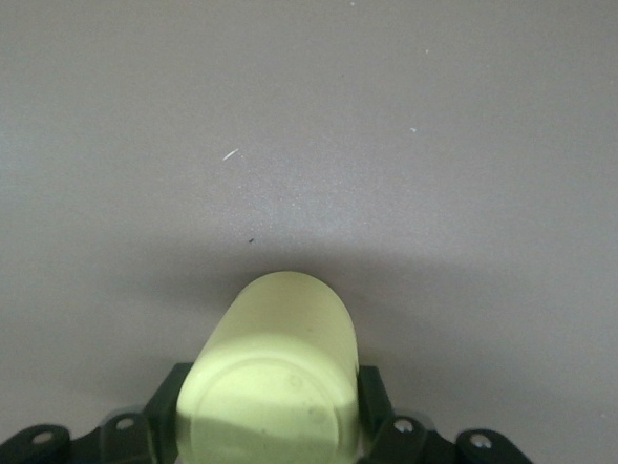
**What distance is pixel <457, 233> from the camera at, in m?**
~0.198 m

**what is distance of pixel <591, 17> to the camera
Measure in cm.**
~19.8 cm

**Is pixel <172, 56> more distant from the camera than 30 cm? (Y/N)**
N

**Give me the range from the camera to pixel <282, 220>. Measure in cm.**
~20.1 cm

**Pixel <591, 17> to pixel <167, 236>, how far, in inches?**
~9.2 in

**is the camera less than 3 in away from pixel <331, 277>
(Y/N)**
N

